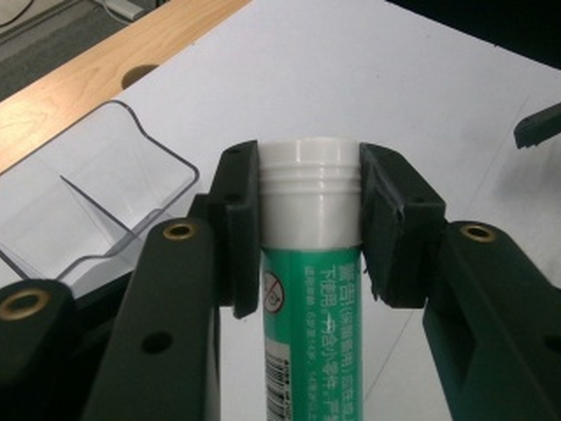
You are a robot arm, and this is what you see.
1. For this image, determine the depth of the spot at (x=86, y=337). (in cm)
6.8 cm
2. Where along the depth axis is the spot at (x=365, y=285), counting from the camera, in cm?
25.2 cm
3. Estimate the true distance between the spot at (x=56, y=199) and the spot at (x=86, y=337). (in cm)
17.2 cm
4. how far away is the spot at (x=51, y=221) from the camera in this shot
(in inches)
8.8 in
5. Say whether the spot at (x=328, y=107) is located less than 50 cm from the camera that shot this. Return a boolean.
true
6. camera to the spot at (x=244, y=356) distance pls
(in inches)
8.8 in
